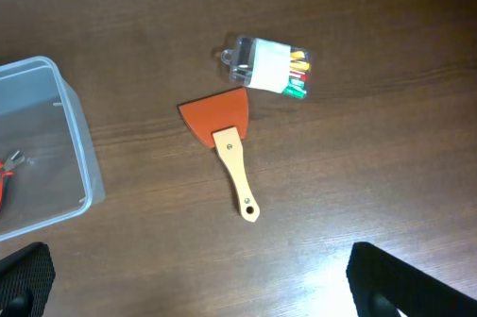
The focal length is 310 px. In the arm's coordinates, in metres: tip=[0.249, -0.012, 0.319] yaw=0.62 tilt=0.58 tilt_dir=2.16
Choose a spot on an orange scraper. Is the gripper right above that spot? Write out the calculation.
Orange scraper: at (215, 114)
Where the gripper would land: (191, 207)
Offset right in the picture ≈ 0.033 m
Offset up in the picture ≈ 0.129 m
Picture right, in the arm's axes = (cos(yaw), sin(yaw)) = (cos(0.62), sin(0.62)) = (0.814, 0.581)
Picture up, in the arm's axes = (-sin(yaw), cos(yaw)) = (-0.581, 0.814)
Move = offset right · picture right + offset up · picture up = 0.033 · (0.814, 0.581) + 0.129 · (-0.581, 0.814) = (-0.048, 0.124) m
New position = tip + move = (0.249, -0.012) + (-0.048, 0.124) = (0.201, 0.112) m
Length of the move = √((-0.048)² + 0.124²) = 0.133 m
Lined up (within 0.02 m)? 0.133 ≥ 0.02, so no
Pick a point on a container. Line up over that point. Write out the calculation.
Container: at (268, 63)
Where the gripper would land: (191, 207)
Offset right in the picture ≈ 0.103 m
Offset up in the picture ≈ 0.194 m
Picture right, in the arm's axes = (cos(yaw), sin(yaw)) = (cos(0.62), sin(0.62)) = (0.814, 0.581)
Picture up, in the arm's axes = (-sin(yaw), cos(yaw)) = (-0.581, 0.814)
Move = offset right · picture right + offset up · picture up = 0.103 · (0.814, 0.581) + 0.194 · (-0.581, 0.814) = (-0.029, 0.218) m
New position = tip + move = (0.249, -0.012) + (-0.029, 0.218) = (0.220, 0.206) m
Length of the move = √((-0.029)² + 0.218²) = 0.220 m
Lined up to begin with (within 0.02 m)? 0.220 ≥ 0.02, so no
